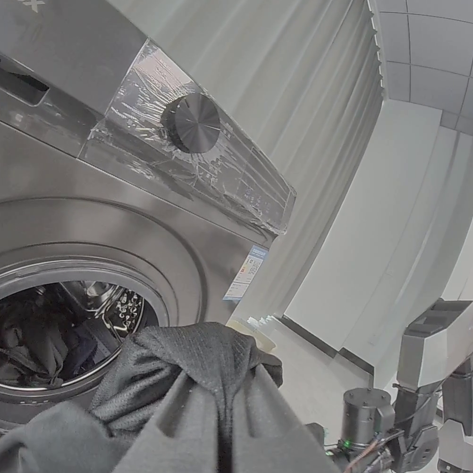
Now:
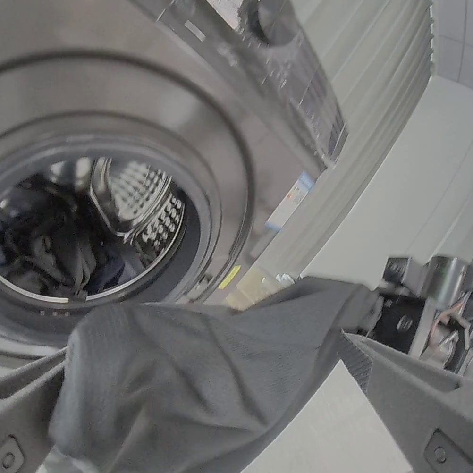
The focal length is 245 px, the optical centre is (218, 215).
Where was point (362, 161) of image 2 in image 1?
[326, 197]
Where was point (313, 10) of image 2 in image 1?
[259, 66]
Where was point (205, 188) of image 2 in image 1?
[154, 286]
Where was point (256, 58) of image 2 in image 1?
[181, 167]
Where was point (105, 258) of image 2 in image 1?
[77, 340]
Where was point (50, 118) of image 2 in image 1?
[0, 254]
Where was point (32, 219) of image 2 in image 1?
[2, 308]
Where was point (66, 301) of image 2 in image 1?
[43, 390]
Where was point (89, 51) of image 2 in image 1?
[23, 196]
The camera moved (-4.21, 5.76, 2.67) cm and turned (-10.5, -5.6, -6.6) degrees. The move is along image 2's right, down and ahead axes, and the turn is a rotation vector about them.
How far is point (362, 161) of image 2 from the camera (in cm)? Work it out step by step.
In image 1: (326, 197)
Lens distortion: too large to triangulate
Depth ≈ 187.8 cm
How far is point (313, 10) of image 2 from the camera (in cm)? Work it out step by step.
In image 1: (259, 66)
Lens distortion: too large to triangulate
Depth ≈ 78.6 cm
